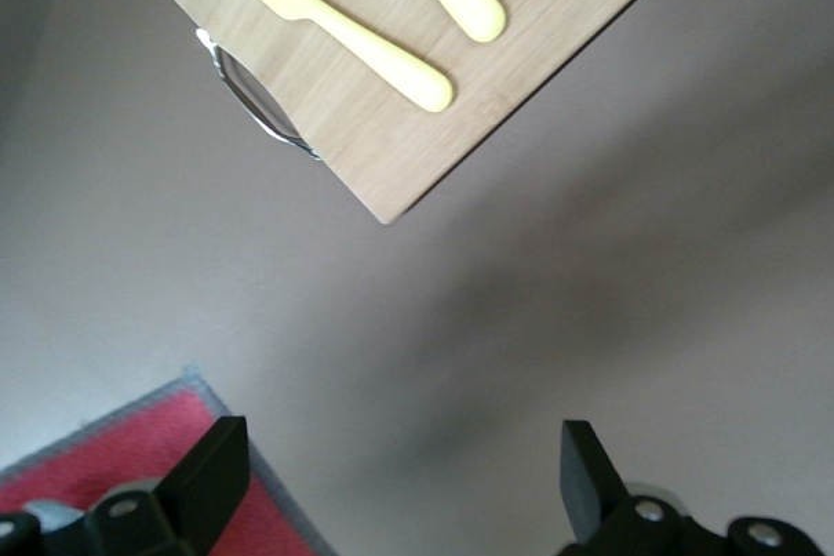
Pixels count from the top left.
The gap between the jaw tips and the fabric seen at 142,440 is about 8.7 centimetres.
